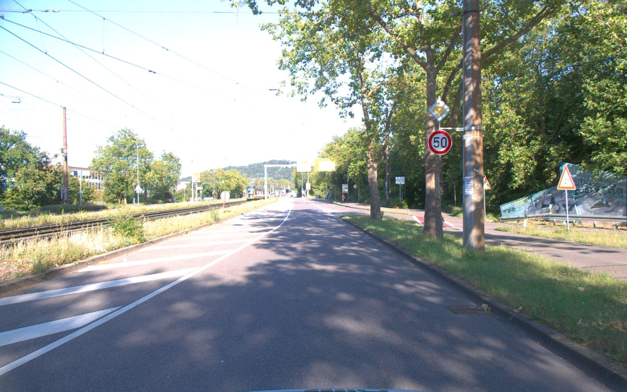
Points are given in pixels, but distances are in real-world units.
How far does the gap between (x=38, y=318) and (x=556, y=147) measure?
32.7 m

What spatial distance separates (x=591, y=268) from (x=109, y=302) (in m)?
10.1

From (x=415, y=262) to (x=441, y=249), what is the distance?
2.77ft

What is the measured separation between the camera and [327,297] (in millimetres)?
7956

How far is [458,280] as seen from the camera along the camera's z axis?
8.98 m

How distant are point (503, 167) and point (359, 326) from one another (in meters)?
36.5

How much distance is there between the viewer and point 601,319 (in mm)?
5632

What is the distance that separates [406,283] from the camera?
9430 mm

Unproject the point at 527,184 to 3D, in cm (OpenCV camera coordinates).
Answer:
(1460, -59, 3682)

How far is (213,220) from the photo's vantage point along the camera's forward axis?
89.0ft

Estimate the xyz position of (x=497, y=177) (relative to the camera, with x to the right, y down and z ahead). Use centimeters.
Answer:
(1350, -113, 3986)

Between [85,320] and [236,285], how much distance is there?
295 cm

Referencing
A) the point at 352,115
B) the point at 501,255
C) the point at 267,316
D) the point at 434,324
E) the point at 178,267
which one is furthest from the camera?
the point at 352,115

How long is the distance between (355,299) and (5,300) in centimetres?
506

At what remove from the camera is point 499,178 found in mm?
39583

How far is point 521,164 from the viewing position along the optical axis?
113ft

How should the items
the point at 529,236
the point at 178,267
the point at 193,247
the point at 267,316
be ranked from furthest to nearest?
the point at 529,236 → the point at 193,247 → the point at 178,267 → the point at 267,316

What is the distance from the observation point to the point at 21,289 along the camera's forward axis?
27.1 ft

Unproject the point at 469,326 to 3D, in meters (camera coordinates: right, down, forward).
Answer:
(1.82, 1.54, 6.36)

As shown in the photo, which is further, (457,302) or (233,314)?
(457,302)

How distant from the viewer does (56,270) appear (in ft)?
31.4

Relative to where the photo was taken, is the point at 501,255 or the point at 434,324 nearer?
the point at 434,324
